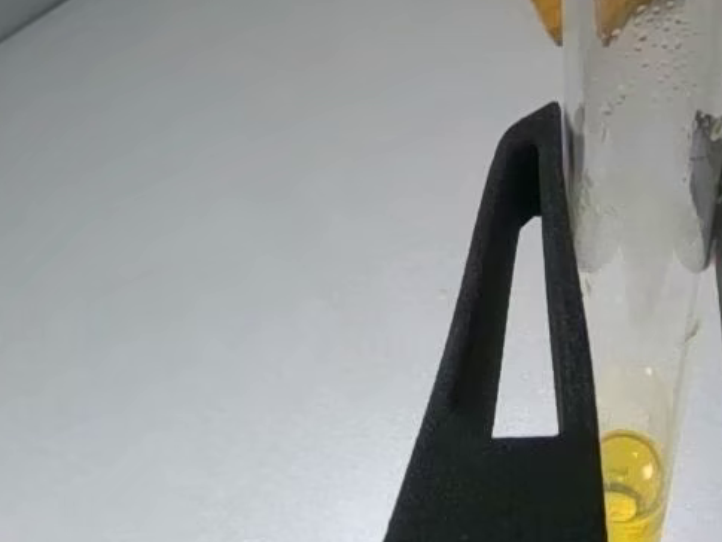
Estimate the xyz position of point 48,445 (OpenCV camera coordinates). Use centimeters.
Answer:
(-13.2, 7.5, 46.8)

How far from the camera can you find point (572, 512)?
7.5 cm

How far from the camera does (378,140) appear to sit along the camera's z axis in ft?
1.409

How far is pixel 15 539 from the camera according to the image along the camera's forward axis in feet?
1.503

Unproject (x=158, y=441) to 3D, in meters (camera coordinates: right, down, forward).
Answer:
(-0.080, 0.069, 0.434)

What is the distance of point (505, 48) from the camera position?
41.0cm

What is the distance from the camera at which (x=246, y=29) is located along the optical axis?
506mm

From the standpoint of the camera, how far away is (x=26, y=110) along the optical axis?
577mm

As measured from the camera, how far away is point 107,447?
448 mm

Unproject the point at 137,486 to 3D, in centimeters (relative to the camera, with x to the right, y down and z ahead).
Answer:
(-8.7, 8.6, 43.1)

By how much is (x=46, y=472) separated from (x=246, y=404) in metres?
0.104

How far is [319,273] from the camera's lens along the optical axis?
0.420m

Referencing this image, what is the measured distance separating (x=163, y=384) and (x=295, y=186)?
10.1cm

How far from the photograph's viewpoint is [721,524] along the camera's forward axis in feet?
0.963

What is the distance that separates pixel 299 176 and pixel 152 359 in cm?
10.1
